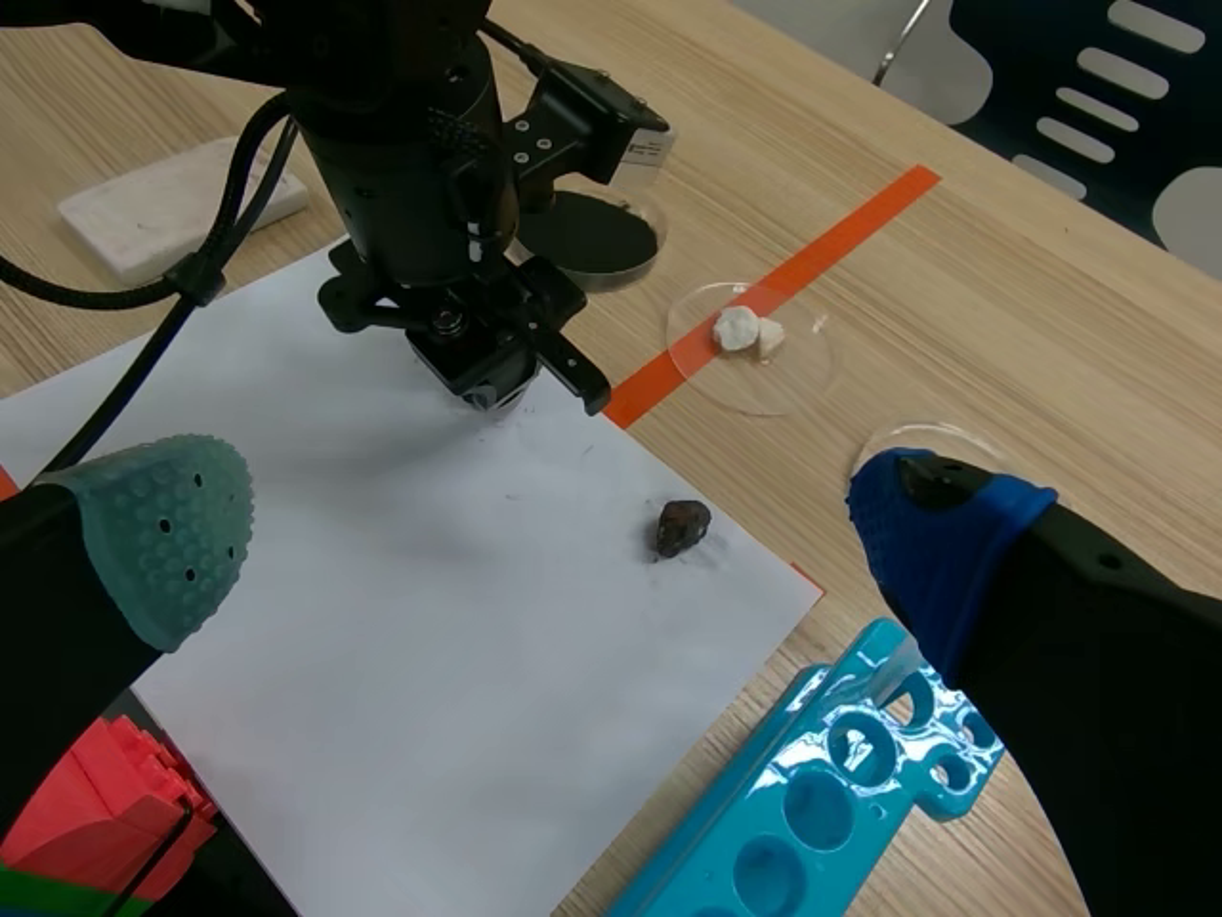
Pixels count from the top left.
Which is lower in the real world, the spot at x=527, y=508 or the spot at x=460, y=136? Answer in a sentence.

The spot at x=527, y=508 is lower.

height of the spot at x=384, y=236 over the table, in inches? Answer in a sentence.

It's 4.6 inches up.

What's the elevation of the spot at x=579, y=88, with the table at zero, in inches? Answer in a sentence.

It's 5.2 inches up.

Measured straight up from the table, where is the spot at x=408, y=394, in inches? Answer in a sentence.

Its height is 0.0 inches.

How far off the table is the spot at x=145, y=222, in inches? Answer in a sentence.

Its height is 0.6 inches.

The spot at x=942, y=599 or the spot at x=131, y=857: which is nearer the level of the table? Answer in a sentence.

It's the spot at x=131, y=857.

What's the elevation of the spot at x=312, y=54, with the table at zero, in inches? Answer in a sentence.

Its height is 7.0 inches.

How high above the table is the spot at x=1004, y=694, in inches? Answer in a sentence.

Its height is 7.8 inches.

